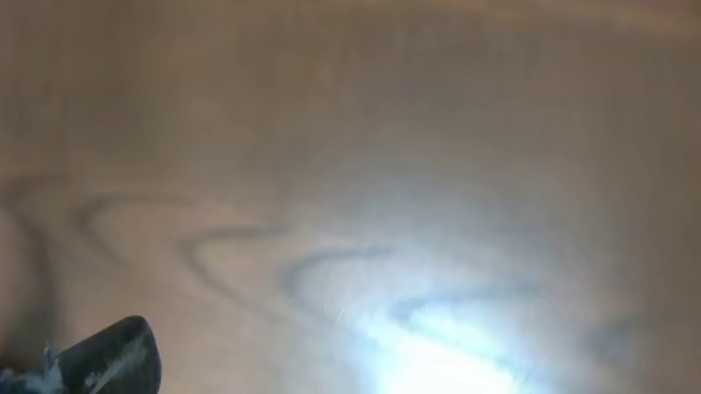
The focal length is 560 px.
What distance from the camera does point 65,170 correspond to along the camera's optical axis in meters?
0.533

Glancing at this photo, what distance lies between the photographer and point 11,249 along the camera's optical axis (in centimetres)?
56.4

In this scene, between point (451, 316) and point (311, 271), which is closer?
point (451, 316)

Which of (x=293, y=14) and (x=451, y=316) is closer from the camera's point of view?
(x=451, y=316)

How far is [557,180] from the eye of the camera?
371mm

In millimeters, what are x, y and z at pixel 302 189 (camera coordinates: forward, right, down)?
(445, -36, -7)

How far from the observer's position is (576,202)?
0.368m

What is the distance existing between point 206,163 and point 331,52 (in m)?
0.141

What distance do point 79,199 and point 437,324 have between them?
0.339 m

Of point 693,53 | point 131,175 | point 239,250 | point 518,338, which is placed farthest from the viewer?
point 131,175

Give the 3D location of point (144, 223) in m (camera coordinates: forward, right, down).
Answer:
(0.504, -0.174, 0.022)

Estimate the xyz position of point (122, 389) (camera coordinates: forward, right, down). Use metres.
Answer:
(0.092, -0.034, 0.029)

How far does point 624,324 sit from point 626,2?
0.714ft

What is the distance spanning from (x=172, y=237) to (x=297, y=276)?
4.71 inches

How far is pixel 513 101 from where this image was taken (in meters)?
0.379

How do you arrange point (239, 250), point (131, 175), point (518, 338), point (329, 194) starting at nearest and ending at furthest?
point (518, 338)
point (329, 194)
point (239, 250)
point (131, 175)

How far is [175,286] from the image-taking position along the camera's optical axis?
1.632 feet

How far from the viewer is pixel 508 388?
39.5cm

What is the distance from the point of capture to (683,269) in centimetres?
34.5

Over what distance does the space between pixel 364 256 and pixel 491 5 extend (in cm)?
20.7

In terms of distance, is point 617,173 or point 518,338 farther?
point 518,338

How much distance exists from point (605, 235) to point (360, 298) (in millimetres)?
186

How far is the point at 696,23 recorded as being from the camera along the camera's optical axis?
0.330 metres
